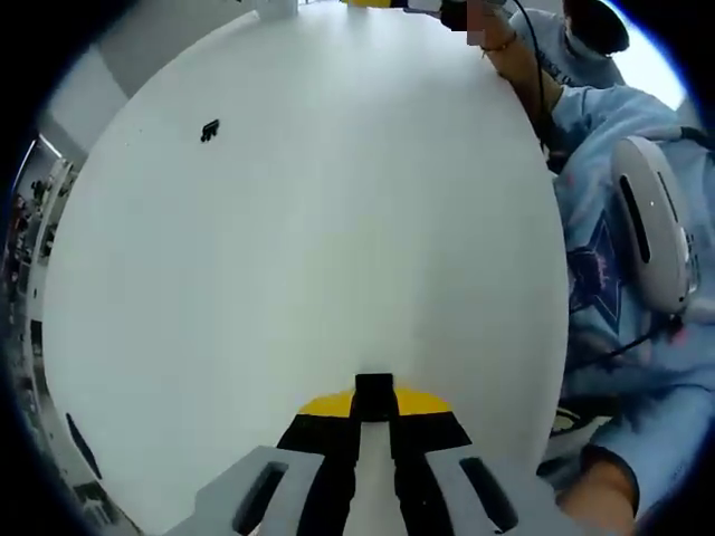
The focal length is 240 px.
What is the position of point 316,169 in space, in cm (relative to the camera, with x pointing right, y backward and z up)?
(-3.8, -15.8, 8.3)

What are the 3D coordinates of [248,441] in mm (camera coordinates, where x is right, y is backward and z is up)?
(-81, -117, -109)

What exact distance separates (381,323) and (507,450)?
135 mm

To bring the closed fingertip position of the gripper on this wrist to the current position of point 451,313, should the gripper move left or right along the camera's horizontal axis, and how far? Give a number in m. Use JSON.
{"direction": "right", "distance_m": 0.053}

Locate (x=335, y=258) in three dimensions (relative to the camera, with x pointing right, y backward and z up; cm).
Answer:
(-2.0, -14.3, 1.4)

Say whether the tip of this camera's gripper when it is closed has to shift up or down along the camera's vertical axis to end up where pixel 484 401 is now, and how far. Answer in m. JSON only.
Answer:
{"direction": "down", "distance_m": 0.026}

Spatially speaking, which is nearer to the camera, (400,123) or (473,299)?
(473,299)

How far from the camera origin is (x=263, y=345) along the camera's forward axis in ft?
0.432

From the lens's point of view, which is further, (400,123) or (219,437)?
(400,123)

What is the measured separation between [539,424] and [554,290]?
4.05 inches

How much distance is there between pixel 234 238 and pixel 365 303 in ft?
0.341

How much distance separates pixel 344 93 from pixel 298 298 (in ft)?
0.672

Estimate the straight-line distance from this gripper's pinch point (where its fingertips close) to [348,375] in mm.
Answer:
11

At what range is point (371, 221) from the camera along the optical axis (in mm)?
148

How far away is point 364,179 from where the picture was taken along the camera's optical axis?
0.156 meters

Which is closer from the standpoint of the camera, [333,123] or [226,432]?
[226,432]

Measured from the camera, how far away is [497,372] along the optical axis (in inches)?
5.00

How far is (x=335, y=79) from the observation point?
18.9 cm

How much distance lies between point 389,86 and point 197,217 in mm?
224

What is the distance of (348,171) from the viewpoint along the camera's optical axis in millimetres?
157

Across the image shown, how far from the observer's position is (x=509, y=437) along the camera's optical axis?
4.57 inches

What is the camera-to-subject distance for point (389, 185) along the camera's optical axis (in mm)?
154

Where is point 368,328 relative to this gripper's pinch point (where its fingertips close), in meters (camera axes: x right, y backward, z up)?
(0.003, -0.010, 0.023)

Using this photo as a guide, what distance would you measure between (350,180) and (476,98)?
0.190 metres

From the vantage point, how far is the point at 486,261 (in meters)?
0.142
